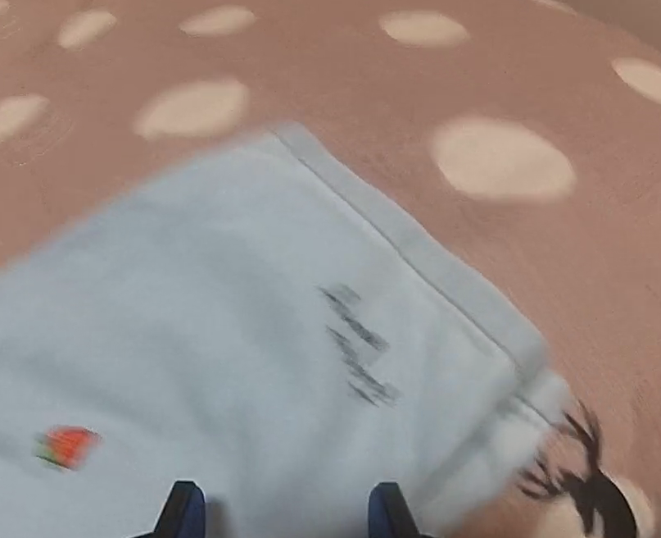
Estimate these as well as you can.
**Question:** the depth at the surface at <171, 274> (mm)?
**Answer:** 168

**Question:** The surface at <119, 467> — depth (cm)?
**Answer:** 13.2

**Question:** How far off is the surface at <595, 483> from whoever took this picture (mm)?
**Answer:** 130

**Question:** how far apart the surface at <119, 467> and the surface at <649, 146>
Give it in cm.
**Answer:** 30.4

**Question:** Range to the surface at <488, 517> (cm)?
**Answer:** 12.5

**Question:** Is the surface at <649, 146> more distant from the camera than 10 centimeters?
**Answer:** Yes

